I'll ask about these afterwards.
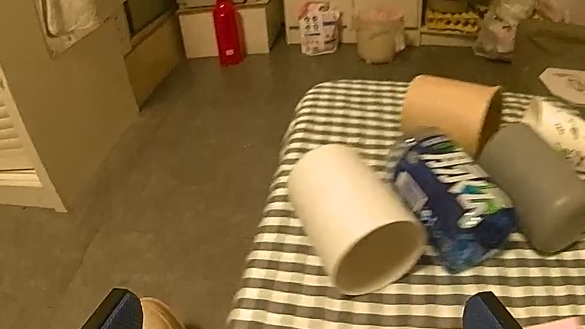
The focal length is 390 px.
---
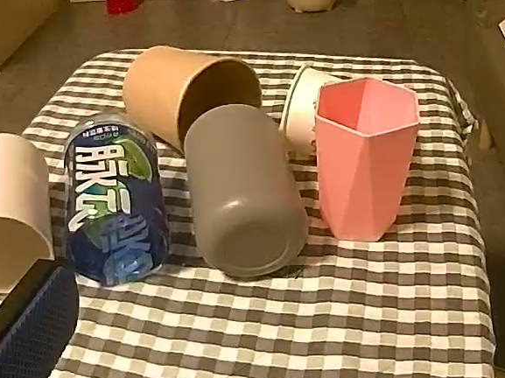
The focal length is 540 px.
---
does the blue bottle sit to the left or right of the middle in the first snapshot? right
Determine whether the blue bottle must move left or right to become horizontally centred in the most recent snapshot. right
